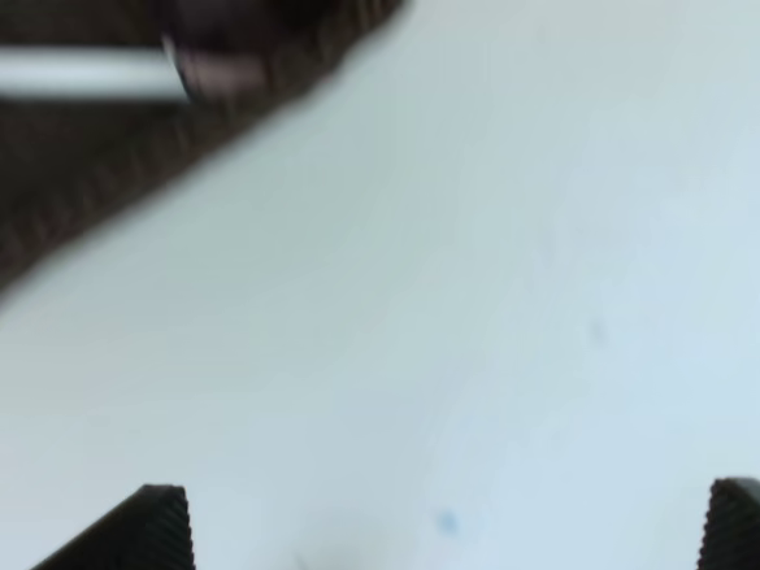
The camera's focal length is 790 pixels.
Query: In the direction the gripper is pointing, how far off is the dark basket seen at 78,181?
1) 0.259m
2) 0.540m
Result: 1
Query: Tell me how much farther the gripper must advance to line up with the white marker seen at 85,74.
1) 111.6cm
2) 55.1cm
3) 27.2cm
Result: 3
